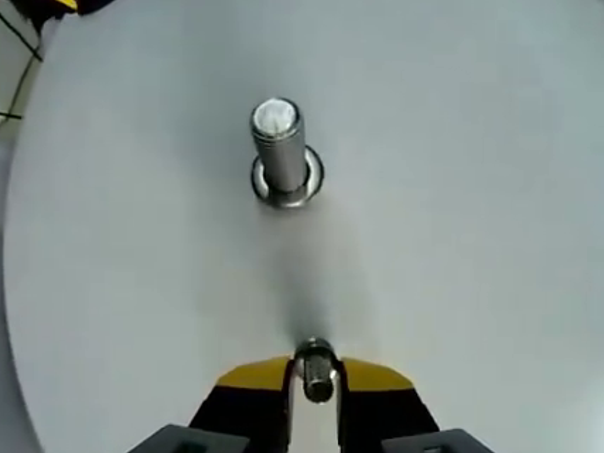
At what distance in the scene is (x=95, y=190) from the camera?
169mm

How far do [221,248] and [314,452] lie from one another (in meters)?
0.12

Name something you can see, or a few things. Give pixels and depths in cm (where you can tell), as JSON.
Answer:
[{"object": "small bolt", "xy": [317, 370]}, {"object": "large bolt", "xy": [282, 145], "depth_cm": 10.3}]

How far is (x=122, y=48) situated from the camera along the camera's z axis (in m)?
0.20

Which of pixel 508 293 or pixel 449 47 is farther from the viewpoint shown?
pixel 449 47

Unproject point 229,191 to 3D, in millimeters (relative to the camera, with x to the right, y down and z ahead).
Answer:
(-40, -19, 165)

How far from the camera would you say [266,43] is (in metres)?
0.20

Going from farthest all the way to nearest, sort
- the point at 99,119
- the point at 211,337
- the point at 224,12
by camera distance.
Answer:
the point at 224,12
the point at 99,119
the point at 211,337

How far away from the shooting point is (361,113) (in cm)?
17.6

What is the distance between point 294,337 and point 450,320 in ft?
0.28

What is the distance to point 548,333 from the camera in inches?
5.40

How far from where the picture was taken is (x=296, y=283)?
151 millimetres

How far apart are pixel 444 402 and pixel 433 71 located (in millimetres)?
219

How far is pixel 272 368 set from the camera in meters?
0.09

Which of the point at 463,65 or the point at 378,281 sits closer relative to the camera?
the point at 378,281

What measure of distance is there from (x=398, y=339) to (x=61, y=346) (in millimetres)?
213

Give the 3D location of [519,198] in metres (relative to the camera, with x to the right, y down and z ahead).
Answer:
(0.143, -0.019, 0.160)

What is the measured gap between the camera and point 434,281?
0.15 m
